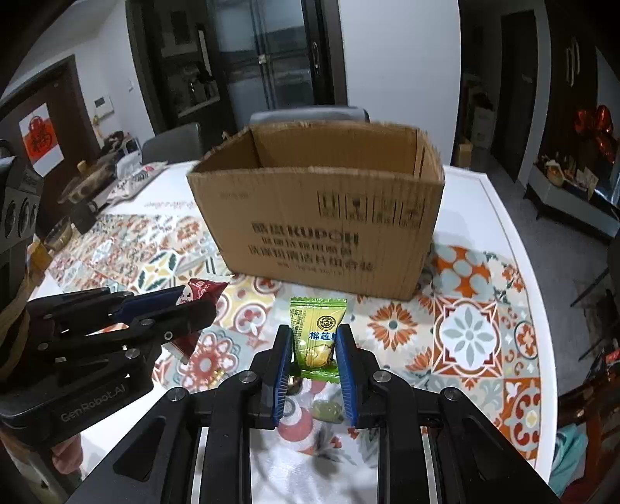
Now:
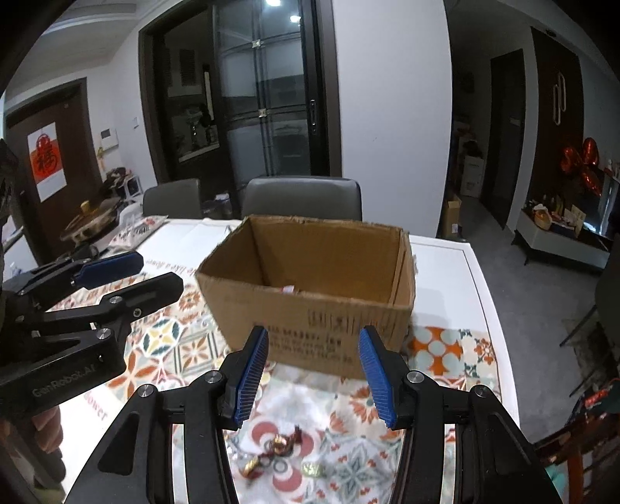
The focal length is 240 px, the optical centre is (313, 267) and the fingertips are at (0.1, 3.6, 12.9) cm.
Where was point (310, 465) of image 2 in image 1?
[322, 403]
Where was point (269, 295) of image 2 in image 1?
[271, 178]
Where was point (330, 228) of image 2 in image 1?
[340, 130]
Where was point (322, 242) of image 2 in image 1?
[332, 146]
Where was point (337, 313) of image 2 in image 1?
[353, 192]
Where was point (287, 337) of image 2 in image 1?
[293, 239]
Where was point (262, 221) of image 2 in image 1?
[264, 130]
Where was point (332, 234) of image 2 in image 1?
[342, 136]
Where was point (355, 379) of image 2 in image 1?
[374, 297]
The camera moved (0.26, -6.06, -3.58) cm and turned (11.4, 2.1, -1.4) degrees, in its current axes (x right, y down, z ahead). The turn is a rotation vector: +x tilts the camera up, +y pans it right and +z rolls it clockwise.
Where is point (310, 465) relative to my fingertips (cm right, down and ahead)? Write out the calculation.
In image 1: (322, 403)
Lens distortion: too large to triangulate
Depth: about 19.9 cm
Right of the camera: about -0.4 cm
Down from the camera: about 22.0 cm
From the fingertips = (right, down, depth) - fingertips = (-0.4, 22.0, 19.9) - (0.1, 3.6, 12.9) = (-0.5, 18.4, 7.0) cm
Between the fingers? no
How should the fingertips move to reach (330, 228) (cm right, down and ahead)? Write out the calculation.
In image 1: (340, 130)
Lens distortion: too large to triangulate
Depth: about 32.5 cm
Right of the camera = (x - centre x) * depth / focal length = (330 - 313) * 32.5 / 240 = 2.3 cm
Down from the camera = (y - centre y) * depth / focal length = (228 - 267) * 32.5 / 240 = -5.3 cm
From the fingertips = (right, down, depth) - fingertips = (2.3, -5.3, 32.5) - (0.1, 3.6, 12.9) = (2.2, -8.9, 19.6) cm
Between the fingers? no
